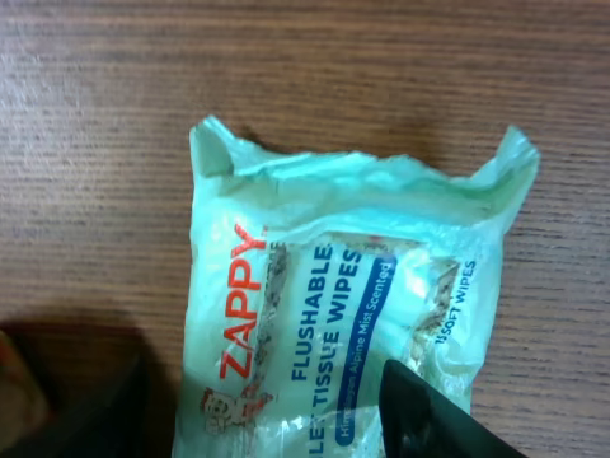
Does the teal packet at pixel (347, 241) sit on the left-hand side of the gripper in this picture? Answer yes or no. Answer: no
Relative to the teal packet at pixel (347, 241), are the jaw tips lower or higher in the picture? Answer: lower
